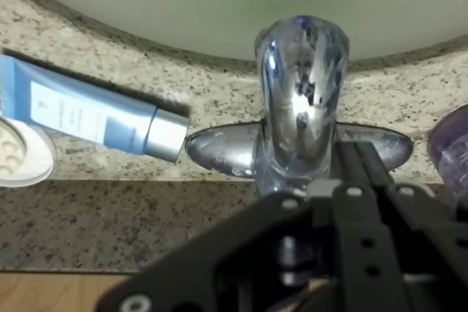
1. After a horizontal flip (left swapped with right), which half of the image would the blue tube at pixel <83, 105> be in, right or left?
Right.
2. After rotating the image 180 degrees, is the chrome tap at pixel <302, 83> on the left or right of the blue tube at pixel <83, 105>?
Left.
